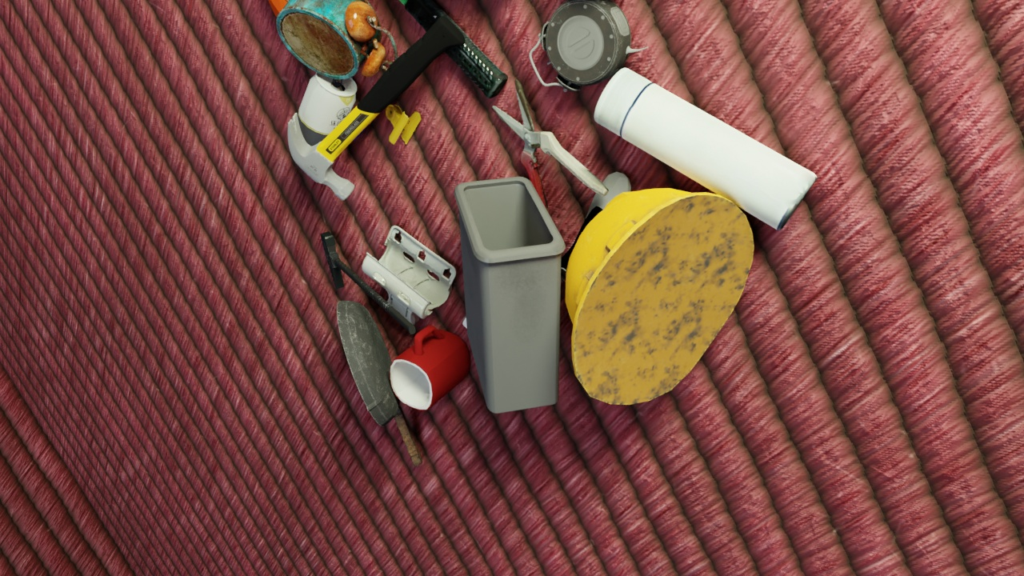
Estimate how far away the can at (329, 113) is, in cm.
102.4
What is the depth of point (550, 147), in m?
0.87
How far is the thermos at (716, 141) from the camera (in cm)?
76.1
